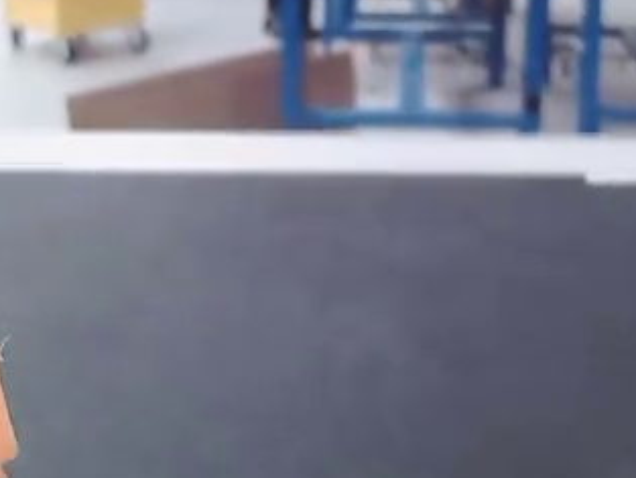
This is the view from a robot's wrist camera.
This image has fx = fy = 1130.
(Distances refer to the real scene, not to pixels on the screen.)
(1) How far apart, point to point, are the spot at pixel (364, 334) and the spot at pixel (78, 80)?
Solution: Around 433.5 cm
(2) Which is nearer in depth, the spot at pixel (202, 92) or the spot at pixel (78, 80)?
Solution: The spot at pixel (202, 92)
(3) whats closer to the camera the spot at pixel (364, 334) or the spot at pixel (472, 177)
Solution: The spot at pixel (364, 334)
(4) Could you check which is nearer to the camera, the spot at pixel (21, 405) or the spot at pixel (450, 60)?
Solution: The spot at pixel (21, 405)
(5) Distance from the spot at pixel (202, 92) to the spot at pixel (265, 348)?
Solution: Around 286.9 cm
